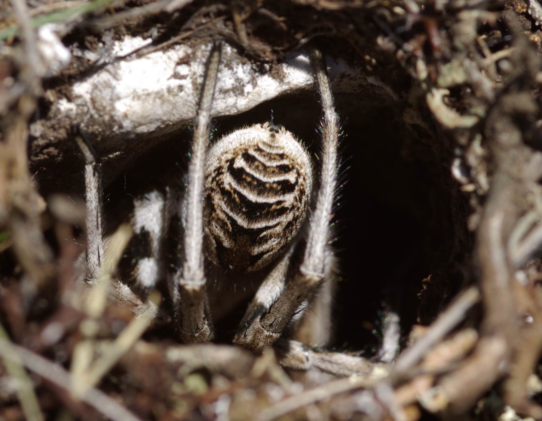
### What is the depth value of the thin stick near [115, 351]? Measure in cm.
5.0 centimetres

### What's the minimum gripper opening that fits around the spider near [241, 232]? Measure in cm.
3.1 centimetres

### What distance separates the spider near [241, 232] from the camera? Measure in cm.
6.7 centimetres

